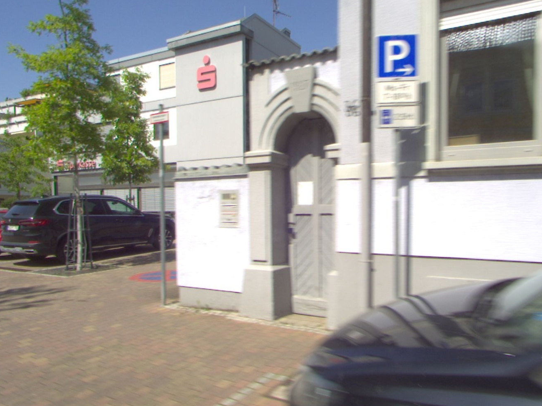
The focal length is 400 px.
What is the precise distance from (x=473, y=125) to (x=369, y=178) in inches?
199

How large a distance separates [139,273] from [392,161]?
6505mm

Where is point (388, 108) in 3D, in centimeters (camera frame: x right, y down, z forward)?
(117, -90, 393)

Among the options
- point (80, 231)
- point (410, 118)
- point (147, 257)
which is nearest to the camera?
point (410, 118)

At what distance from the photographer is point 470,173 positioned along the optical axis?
3.83 m

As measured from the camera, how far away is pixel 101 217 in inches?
475

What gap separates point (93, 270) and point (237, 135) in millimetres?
11098

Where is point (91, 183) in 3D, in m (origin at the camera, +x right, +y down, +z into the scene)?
(-10.69, -1.11, 26.02)

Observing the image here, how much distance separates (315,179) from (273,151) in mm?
667

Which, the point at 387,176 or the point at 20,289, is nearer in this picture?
the point at 387,176

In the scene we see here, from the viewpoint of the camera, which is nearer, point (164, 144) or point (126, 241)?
point (126, 241)

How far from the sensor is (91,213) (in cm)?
1192

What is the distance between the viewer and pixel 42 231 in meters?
10.8

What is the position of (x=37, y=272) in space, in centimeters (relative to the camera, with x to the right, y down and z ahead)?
(-511, 149, 962)

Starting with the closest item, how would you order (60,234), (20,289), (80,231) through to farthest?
(20,289), (80,231), (60,234)

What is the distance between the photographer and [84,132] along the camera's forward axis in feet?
35.3

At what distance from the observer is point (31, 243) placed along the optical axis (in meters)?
10.7

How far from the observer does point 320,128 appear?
5317mm

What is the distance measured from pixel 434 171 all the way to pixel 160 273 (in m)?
6.68

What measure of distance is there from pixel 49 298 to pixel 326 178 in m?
4.77

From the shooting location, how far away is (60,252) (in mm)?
11067

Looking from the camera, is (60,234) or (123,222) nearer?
(60,234)

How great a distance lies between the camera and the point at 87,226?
414 inches
